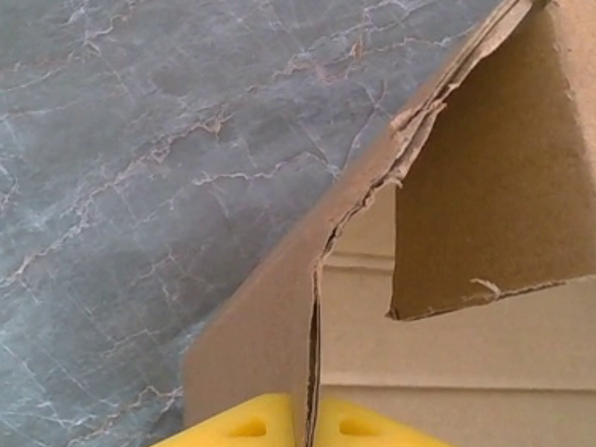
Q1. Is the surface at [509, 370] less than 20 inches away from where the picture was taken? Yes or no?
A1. yes

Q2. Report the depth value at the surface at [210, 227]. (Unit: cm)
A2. 23.2 centimetres

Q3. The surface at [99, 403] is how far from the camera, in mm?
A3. 216 millimetres

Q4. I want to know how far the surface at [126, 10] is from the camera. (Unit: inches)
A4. 9.0 inches

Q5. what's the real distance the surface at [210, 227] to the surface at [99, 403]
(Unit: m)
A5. 0.072 metres

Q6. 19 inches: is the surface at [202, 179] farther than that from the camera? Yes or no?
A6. no

